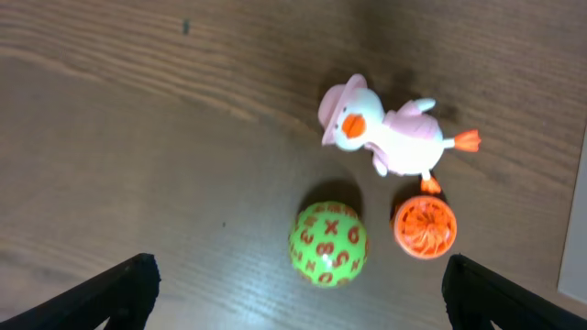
### Along the approach direction, how far must the gripper still advance to reach the green ball in centimetres?
9.7 cm

### The gripper must shift which way to line up with the green ball, left or right?
Right

